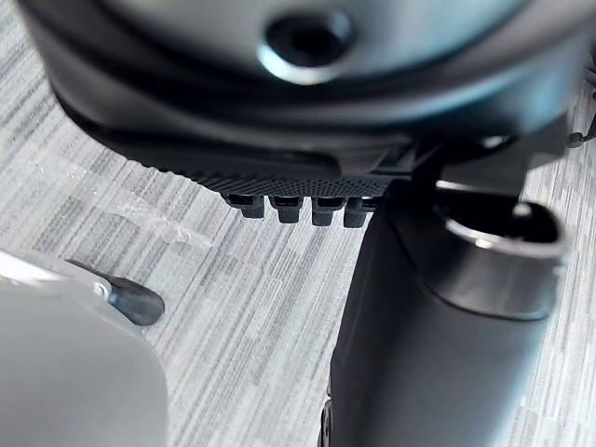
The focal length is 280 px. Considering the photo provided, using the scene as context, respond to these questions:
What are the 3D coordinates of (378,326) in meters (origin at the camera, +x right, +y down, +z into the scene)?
(0.014, 0.018, 0.057)

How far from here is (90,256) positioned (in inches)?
19.81

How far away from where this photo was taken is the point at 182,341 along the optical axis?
1.838ft

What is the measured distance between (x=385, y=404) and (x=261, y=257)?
58.8 centimetres

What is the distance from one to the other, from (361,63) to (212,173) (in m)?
0.05

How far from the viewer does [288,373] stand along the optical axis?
0.65 m

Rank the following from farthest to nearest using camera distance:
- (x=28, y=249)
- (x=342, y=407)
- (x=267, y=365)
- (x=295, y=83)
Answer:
(x=267, y=365)
(x=28, y=249)
(x=342, y=407)
(x=295, y=83)

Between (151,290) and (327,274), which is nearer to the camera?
(151,290)

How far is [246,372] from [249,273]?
21.7cm

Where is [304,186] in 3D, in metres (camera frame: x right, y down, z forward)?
(-0.002, -0.015, 0.082)

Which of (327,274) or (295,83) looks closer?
(295,83)

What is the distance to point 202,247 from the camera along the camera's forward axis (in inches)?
22.93

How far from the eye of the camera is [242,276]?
614 mm

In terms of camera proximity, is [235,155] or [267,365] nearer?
[235,155]

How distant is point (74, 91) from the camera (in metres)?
0.05

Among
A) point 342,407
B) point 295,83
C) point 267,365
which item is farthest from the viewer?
point 267,365

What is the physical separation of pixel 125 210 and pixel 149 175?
8.2 cm

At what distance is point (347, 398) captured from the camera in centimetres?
6.7

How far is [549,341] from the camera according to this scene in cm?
106.5

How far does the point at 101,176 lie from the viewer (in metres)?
0.52

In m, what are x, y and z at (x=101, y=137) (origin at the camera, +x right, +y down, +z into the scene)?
(-0.047, -0.023, 0.063)

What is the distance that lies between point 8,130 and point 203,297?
446 millimetres

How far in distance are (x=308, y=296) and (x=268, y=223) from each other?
0.662 ft
